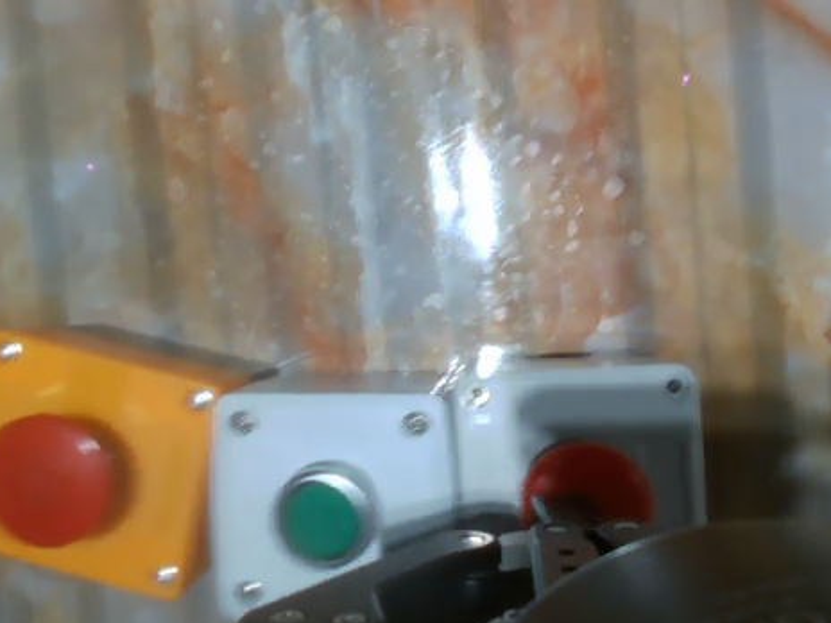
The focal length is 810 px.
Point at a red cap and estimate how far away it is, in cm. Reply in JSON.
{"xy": [47, 462], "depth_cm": 23.8}
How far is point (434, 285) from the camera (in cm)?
31.0
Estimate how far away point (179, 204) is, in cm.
31.7
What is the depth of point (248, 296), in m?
0.317
